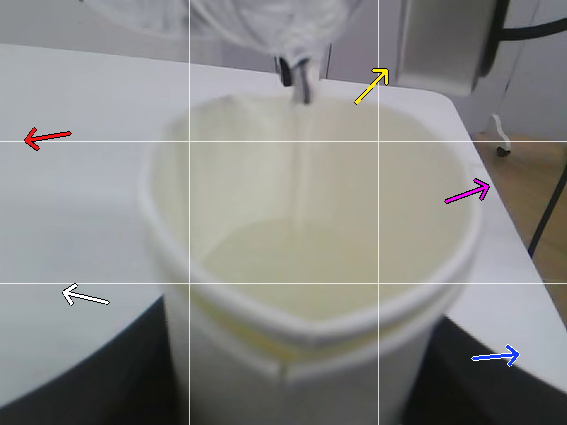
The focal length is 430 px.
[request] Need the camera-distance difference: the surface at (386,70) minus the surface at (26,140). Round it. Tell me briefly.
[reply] Around 133cm, I think.
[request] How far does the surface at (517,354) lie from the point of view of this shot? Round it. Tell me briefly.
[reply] Roughly 22cm.
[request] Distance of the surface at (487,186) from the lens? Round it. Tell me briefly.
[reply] Around 35cm.
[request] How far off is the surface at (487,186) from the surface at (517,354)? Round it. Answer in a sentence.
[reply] I get 16cm.
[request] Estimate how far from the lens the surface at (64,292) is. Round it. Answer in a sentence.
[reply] The surface at (64,292) sits about 23cm away.
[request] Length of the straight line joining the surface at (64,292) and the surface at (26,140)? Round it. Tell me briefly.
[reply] About 18cm, straight-line.
